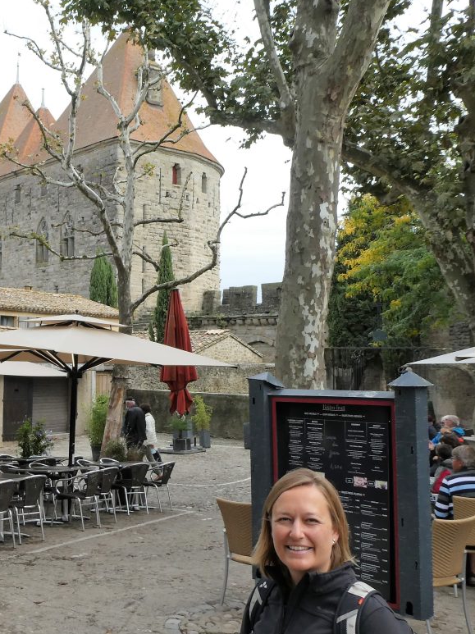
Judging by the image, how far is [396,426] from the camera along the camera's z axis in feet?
13.5

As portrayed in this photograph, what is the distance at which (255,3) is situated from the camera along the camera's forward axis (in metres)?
10.00

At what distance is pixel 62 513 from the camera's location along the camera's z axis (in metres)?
9.67

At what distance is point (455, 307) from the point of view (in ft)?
74.8

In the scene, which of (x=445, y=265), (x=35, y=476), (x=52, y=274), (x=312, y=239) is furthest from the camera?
(x=52, y=274)

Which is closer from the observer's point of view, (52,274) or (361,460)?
(361,460)

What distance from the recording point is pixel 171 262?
38252 millimetres

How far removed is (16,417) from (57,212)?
895 inches

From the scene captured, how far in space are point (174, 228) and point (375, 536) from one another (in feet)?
126

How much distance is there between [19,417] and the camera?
913 inches

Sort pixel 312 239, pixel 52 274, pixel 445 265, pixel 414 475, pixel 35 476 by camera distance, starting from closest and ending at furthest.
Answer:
pixel 414 475, pixel 312 239, pixel 35 476, pixel 445 265, pixel 52 274

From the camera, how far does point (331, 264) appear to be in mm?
7018

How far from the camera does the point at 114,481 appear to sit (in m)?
9.76

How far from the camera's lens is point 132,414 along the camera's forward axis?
46.3ft

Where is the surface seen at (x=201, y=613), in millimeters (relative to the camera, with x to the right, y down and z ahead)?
(-284, 2323, 5740)

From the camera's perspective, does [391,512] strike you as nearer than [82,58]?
Yes

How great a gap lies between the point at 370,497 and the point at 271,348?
30.3m

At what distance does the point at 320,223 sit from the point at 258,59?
19.1 feet

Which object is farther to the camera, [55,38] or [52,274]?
[52,274]

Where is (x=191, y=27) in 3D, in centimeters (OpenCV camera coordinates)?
(-72, -451, 1132)

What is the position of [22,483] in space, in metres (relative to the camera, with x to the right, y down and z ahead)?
(-2.58, 2.00, 8.75)

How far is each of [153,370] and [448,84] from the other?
18.0 metres

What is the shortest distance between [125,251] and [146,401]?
8.84 metres
